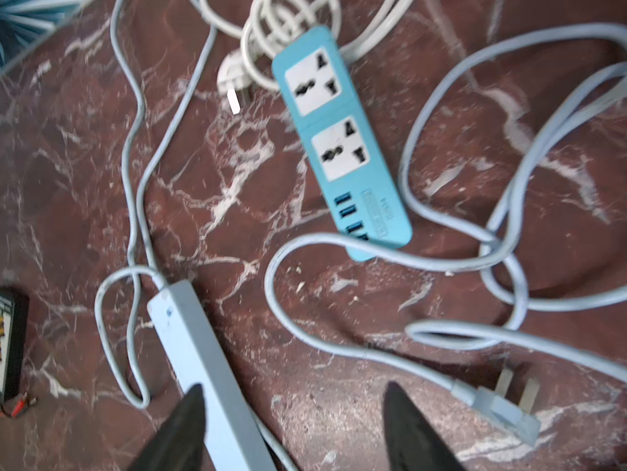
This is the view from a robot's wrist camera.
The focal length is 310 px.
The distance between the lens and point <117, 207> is 36.5 cm.
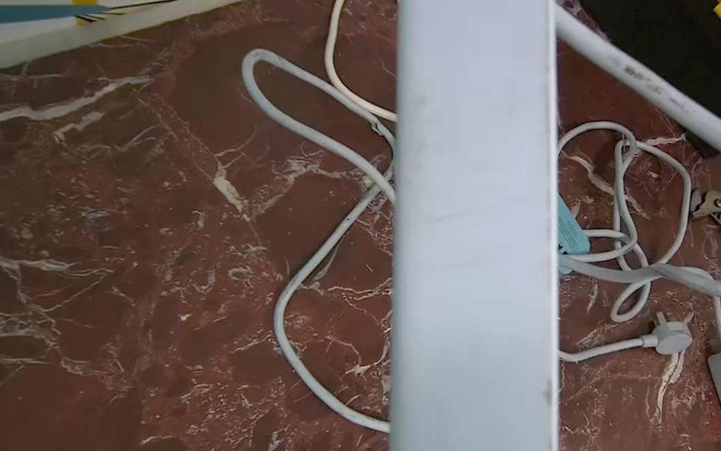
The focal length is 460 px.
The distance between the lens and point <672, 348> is 39.8 cm.
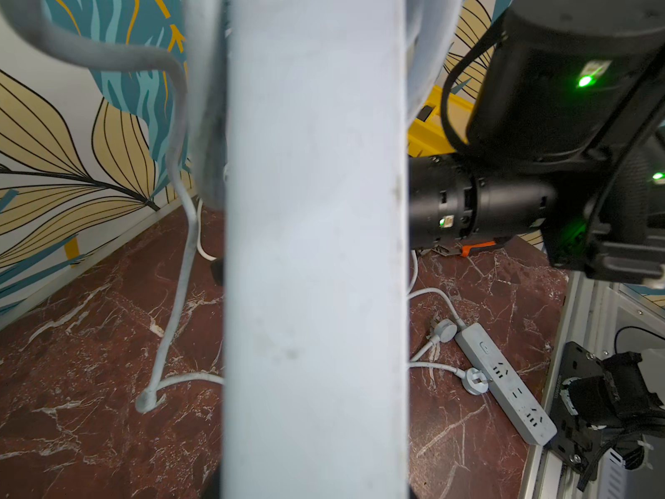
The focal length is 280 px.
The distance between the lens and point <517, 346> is 54.9 cm.
